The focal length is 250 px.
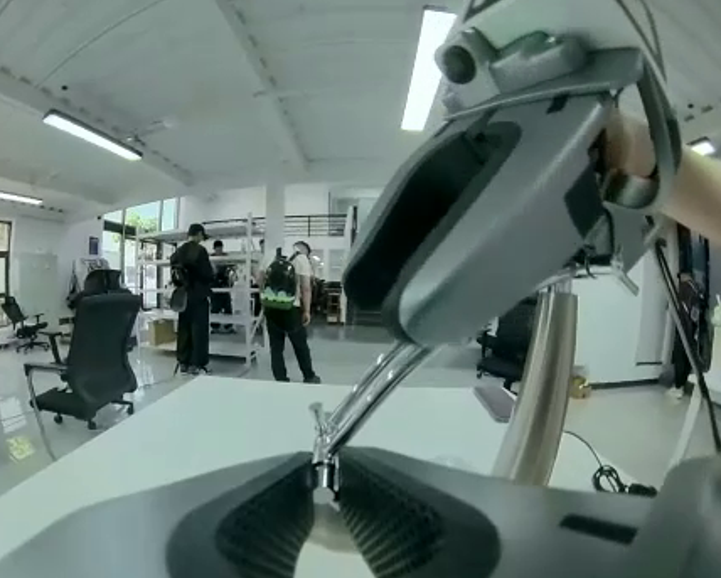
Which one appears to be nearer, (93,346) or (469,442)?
(469,442)

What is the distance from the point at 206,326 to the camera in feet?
8.145

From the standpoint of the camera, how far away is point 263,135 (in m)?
2.711

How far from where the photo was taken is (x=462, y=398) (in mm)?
559

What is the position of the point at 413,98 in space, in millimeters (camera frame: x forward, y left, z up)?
(1772, -433, 1469)

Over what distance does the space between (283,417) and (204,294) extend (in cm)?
253.0

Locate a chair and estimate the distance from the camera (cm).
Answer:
(96, 364), 83.2 cm

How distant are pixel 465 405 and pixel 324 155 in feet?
11.820

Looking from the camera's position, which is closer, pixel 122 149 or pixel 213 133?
pixel 122 149

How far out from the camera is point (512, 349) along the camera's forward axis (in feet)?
7.901

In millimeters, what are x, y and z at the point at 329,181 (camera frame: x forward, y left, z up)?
(3505, 414, 1534)

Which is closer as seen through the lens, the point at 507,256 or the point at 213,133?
the point at 507,256

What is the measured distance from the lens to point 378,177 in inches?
139.96

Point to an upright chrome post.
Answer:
(541, 383)

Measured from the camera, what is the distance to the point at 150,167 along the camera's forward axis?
254.2 cm

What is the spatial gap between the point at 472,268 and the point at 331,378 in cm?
282.6

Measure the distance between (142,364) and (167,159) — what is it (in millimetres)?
2758

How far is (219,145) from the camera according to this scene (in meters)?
2.736

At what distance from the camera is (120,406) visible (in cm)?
142.8
